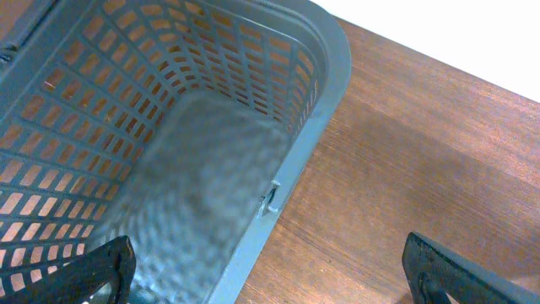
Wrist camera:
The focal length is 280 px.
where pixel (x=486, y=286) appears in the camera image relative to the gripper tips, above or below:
below
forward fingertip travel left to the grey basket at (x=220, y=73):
35.8 cm
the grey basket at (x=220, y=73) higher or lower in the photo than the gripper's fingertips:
higher
